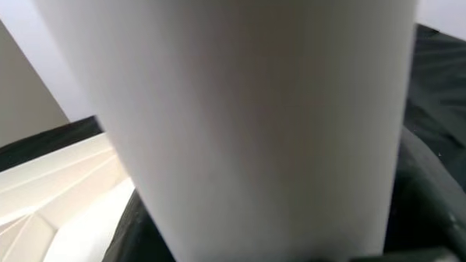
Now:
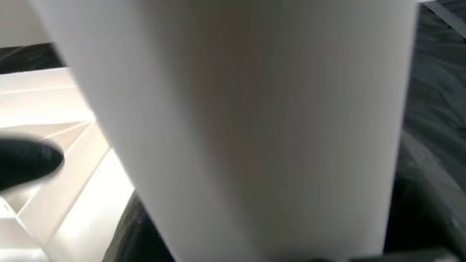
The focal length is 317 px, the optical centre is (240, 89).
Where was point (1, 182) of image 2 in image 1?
out of view
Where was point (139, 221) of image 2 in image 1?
on the gripper
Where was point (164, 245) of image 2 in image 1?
on the gripper
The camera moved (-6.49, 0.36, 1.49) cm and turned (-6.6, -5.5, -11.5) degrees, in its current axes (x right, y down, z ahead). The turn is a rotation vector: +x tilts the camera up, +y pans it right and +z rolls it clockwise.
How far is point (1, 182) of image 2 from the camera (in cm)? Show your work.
Match in image 1: out of view, so can't triangulate
Depth ≈ 10.5 cm
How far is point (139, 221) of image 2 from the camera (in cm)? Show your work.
Match in image 1: it moves with the camera, so can't triangulate
Depth ≈ 6.7 cm
